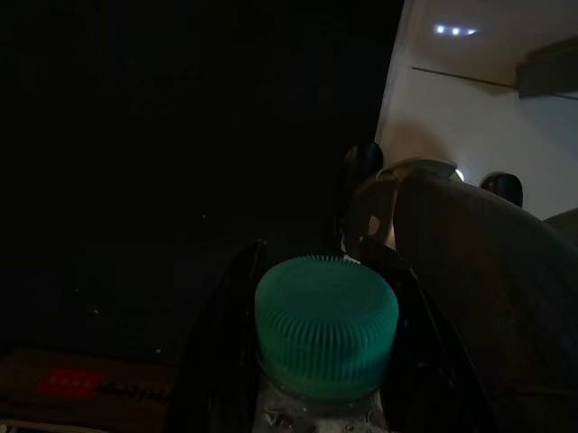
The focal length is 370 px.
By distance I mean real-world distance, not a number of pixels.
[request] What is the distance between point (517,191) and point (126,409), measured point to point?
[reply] approx. 75.8 cm
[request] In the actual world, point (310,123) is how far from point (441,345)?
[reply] approx. 57.3 cm
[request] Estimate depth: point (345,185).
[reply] approx. 61.7 cm
